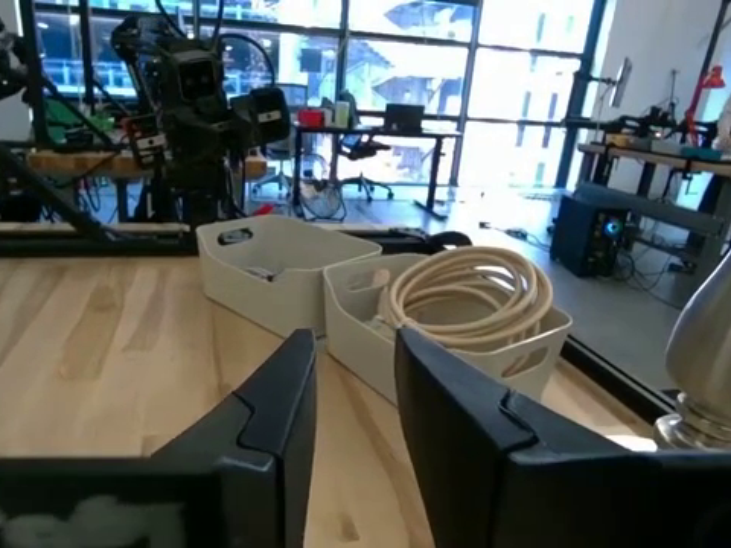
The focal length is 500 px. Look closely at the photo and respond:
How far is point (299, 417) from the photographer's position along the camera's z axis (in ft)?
0.228

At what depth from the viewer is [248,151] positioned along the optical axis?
0.542 m

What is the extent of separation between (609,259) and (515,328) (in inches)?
132.77

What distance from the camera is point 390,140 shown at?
4398mm

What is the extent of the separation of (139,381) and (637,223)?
3.642 m

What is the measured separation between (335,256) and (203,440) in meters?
0.537

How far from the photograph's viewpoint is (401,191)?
4619 mm

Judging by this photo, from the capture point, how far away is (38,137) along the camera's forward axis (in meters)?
1.713

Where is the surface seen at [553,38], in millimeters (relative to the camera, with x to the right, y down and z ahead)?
(1643, -2070, 4488)

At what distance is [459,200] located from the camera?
15.592 feet

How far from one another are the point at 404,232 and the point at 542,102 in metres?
4.302

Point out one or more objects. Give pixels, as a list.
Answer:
- white bin (276,273)

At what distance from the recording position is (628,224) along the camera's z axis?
338.1 cm

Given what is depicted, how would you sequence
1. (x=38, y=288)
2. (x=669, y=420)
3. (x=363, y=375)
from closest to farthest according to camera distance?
(x=669, y=420), (x=363, y=375), (x=38, y=288)

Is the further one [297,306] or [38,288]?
[38,288]

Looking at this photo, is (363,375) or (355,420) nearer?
(355,420)

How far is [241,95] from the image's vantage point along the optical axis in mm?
566

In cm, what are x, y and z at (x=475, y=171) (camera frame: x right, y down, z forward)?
(101.6, -95.9, 472.4)
